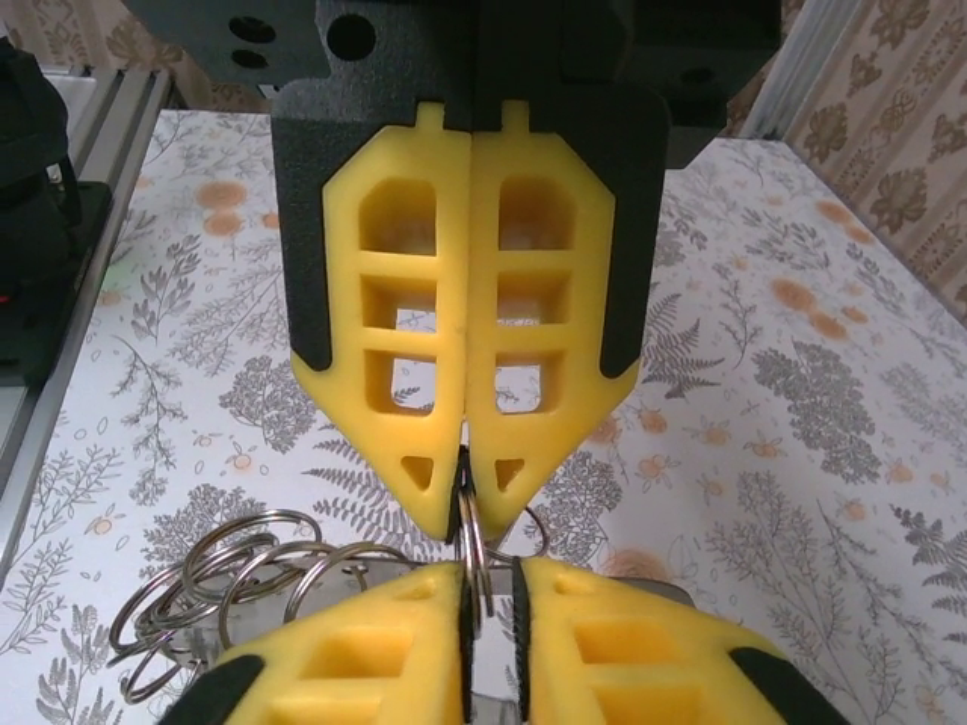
The side of the gripper that the metal strip at (15, 502) is on is the left.
The distance between the lens and the metal strip at (15, 502) is 30 cm.
